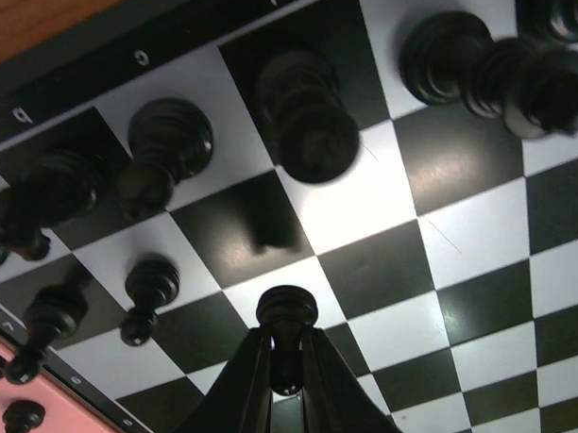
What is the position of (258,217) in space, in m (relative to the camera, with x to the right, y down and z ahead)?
(-0.009, 0.000, 0.103)

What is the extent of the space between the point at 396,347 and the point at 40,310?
4.67 inches

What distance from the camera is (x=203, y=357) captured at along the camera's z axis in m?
0.131

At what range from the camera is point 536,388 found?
16.0 centimetres

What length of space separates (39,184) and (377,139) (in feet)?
0.256

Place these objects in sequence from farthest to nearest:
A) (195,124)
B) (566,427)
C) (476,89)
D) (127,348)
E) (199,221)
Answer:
(566,427), (127,348), (199,221), (195,124), (476,89)

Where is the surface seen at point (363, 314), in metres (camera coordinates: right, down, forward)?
(0.025, 0.033, 0.126)

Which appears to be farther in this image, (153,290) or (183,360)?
(183,360)

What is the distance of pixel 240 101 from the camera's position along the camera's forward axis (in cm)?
8.6

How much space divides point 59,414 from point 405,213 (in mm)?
172

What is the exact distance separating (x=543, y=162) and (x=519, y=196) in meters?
0.011

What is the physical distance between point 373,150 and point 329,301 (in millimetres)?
53

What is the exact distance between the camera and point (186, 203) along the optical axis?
0.323 feet

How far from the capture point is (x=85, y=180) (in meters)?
0.087

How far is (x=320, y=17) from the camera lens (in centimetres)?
7.8

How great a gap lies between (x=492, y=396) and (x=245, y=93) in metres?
0.163

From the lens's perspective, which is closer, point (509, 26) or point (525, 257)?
point (509, 26)

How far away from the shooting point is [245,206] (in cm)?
10.1

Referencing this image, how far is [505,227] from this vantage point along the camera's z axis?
0.112m

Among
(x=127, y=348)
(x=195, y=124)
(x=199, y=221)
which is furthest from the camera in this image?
(x=127, y=348)

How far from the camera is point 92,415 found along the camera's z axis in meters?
0.145

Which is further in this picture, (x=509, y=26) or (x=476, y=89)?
(x=509, y=26)

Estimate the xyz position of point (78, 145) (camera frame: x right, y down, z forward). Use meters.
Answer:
(-0.051, -0.017, 0.088)
